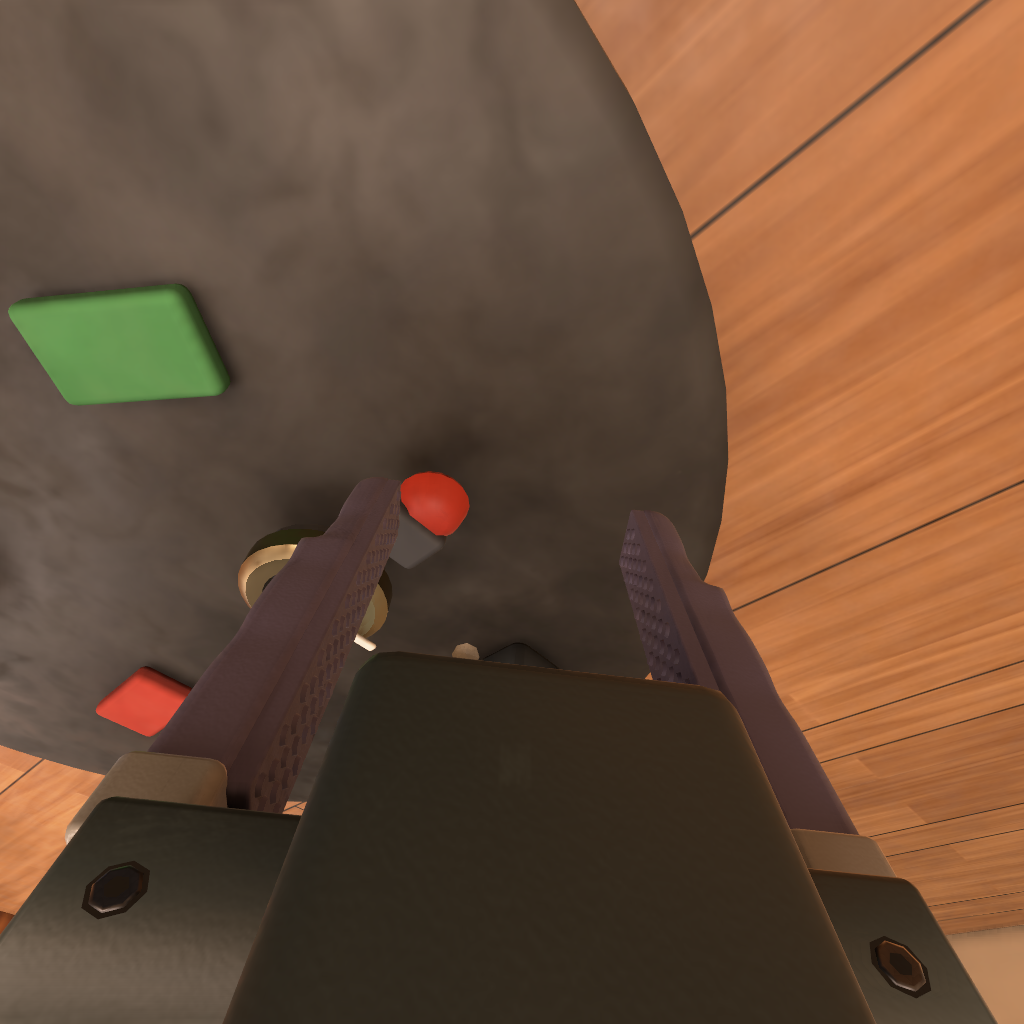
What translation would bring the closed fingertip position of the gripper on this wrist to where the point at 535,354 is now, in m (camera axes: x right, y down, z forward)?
(0.008, -0.056, 0.037)

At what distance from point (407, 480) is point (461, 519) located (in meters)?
0.02

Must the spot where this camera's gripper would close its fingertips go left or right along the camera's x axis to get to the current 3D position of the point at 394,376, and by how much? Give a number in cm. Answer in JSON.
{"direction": "left", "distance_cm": 4.2}

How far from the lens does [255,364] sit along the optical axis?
0.22 metres

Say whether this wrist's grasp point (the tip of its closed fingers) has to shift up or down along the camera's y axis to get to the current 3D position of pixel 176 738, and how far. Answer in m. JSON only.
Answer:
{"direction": "down", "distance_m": 0.026}

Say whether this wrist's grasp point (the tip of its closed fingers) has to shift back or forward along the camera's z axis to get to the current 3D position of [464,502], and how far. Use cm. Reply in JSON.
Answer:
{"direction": "forward", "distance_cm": 2.8}

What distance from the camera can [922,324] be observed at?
64.4cm

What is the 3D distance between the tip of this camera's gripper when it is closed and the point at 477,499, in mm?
82

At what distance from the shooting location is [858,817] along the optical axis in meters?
1.38

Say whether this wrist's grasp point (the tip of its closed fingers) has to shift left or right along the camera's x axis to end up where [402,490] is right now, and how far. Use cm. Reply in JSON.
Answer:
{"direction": "left", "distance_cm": 3.5}

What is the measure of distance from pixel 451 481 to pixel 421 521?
16mm

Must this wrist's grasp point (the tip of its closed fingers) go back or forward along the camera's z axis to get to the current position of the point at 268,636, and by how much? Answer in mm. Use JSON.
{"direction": "back", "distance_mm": 71}

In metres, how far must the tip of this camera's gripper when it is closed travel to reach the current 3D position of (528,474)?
0.07

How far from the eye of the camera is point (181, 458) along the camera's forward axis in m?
0.25

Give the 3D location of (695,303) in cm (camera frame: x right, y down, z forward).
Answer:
(5.8, -6.6, 19.3)

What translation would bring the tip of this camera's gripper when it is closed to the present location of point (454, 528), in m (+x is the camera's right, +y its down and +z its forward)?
(-0.019, 0.003, 0.029)

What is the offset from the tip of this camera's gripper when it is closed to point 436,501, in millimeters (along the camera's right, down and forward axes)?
(-24, -6, 21)

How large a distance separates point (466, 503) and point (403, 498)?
0.067 feet

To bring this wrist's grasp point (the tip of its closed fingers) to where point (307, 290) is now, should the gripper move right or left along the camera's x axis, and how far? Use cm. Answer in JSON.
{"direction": "left", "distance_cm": 6.6}

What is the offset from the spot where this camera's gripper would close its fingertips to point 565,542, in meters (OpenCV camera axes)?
(0.023, 0.010, 0.093)
